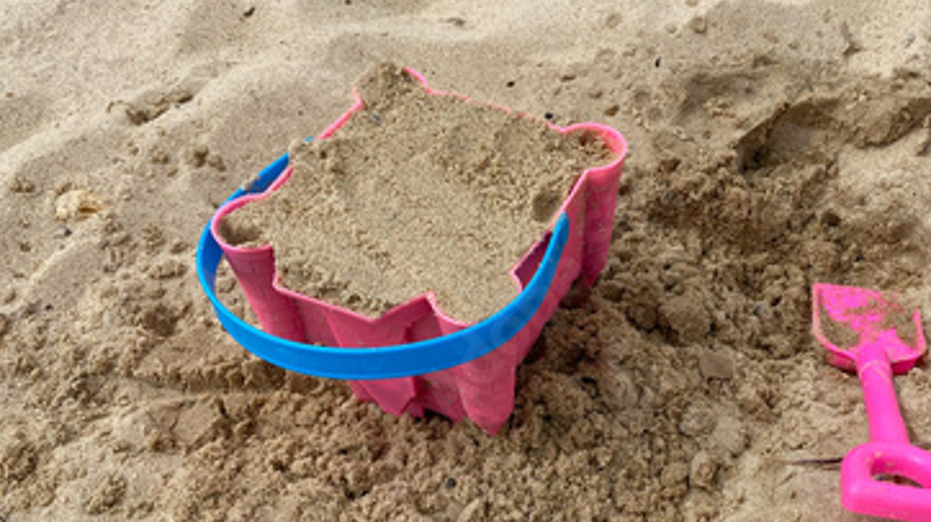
Question: What's the range from the camera to the blue bucket handle? I need it in cm. Number only.
Answer: 52.3

Question: Give the depth of the pink bucket at (423,312) relative to the camera. I need it in cm. Number only.
Answer: 55.1

Question: how about point (240,441), is it farther than 80 cm from the camera
Answer: No

